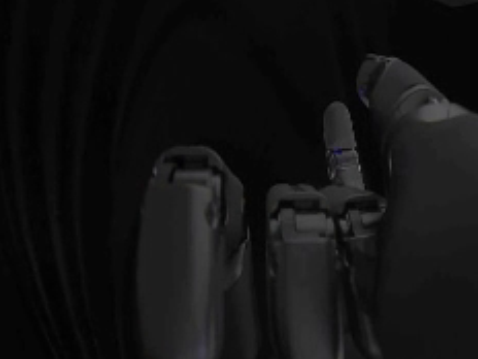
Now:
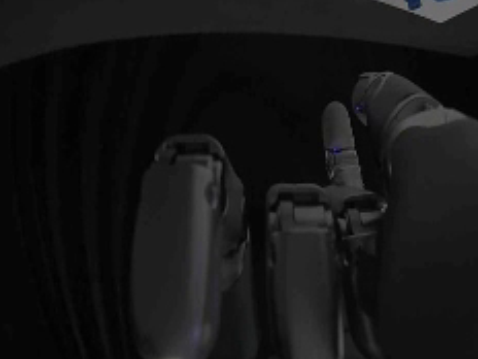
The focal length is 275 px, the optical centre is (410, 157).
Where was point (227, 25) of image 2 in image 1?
out of view
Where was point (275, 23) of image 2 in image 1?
out of view
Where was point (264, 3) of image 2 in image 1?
out of view
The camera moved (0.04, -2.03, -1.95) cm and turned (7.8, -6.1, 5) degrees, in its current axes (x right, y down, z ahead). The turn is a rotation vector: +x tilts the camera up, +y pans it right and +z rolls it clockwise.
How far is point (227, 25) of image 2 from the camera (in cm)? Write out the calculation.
In image 1: out of view, so can't triangulate
Depth ~ 24.3 cm
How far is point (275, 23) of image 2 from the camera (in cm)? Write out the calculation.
In image 1: out of view, so can't triangulate
Depth ~ 28.4 cm
